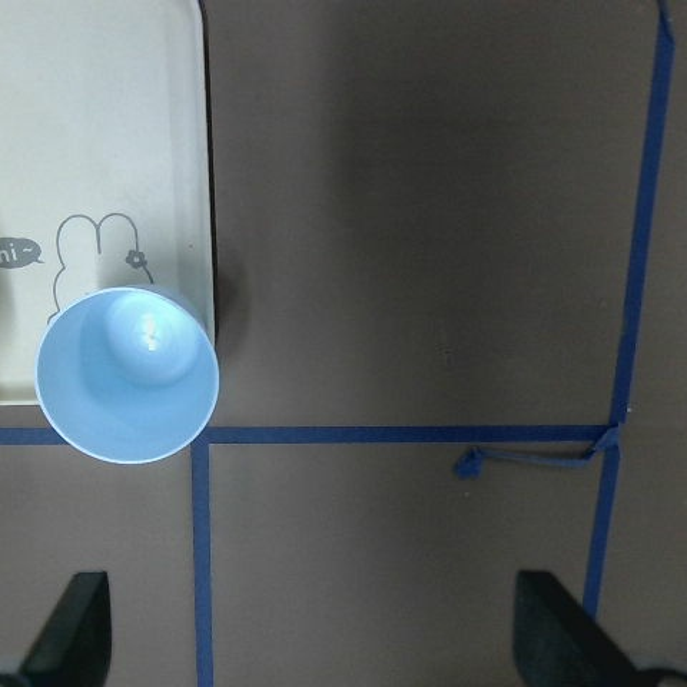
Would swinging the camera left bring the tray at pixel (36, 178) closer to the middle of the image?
Yes
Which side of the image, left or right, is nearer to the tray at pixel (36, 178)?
Left
